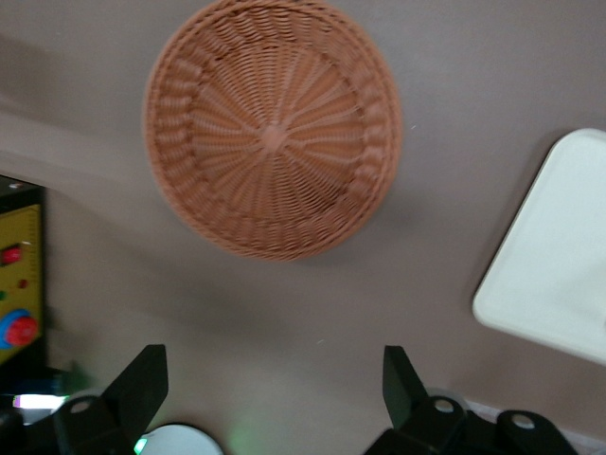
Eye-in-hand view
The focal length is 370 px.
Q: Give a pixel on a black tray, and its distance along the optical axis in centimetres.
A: I can't find the black tray in this picture.
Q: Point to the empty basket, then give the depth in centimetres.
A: x=273, y=128, 45.4 centimeters
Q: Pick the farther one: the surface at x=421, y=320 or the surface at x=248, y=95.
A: the surface at x=421, y=320
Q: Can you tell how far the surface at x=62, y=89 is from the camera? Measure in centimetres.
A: approx. 47.9 centimeters
